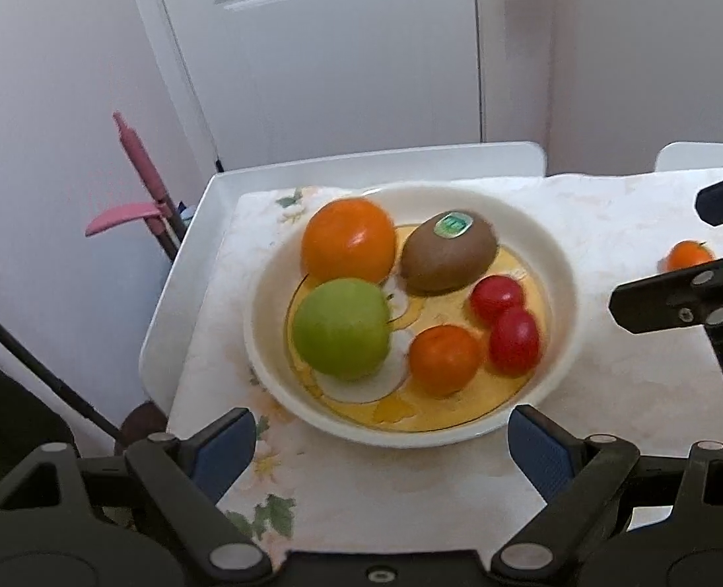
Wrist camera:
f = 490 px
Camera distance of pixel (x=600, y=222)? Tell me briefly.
Roughly 13.2 inches from the viewpoint.
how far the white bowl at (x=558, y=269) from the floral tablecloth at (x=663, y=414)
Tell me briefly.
Approximately 4.2 inches.
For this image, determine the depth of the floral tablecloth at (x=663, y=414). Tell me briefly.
Around 9.1 inches.
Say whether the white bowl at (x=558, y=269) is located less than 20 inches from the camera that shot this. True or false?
True.
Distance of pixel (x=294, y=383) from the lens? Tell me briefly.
Approximately 10.6 inches.
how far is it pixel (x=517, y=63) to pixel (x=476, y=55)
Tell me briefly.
Looks like 4.3 inches.
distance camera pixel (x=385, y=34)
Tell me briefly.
42.6 inches from the camera.
